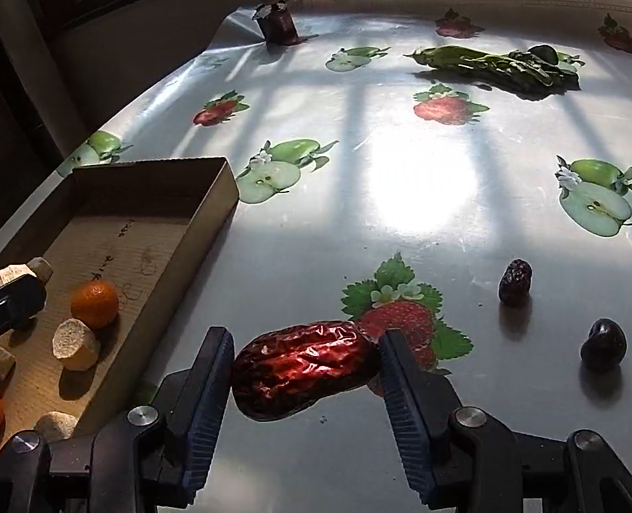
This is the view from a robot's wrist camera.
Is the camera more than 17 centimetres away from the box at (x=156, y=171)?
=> yes
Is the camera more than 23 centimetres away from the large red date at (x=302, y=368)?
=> no
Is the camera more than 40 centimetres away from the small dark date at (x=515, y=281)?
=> no
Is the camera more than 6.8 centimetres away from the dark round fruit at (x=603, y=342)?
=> yes
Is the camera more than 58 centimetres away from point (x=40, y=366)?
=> no
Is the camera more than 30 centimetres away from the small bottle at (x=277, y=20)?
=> yes
